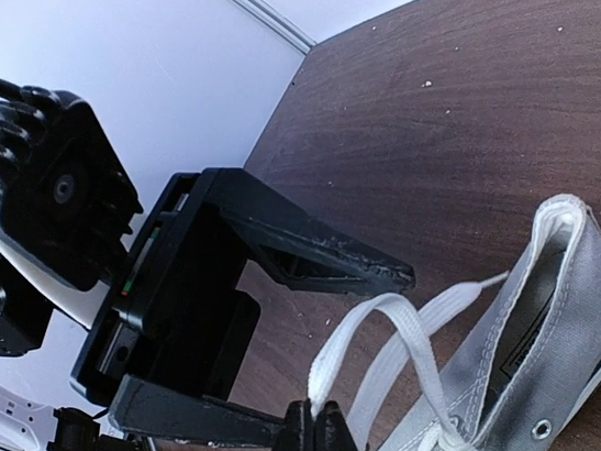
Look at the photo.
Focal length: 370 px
(1) Say the depth of point <60, 125>. (Unit: cm) A rough figure will do.
Solution: 7
(2) Tell me the distance from the viewpoint to point <84, 255>. (Unit: cm) A rough figure will do.
Solution: 9
(3) Is point <340, 421> less than 3.4 cm away from where the picture was taken?
Solution: No
(4) What depth does the camera see point <547, 400> at (cm)? A rough figure will do.
Solution: 11
(5) Depth reading at point <302, 226> (cm)? A rough figure will do.
Solution: 13
(6) Q: distance between point <60, 125> and point <84, 255> (cm)? A rough figure will do.
Solution: 4
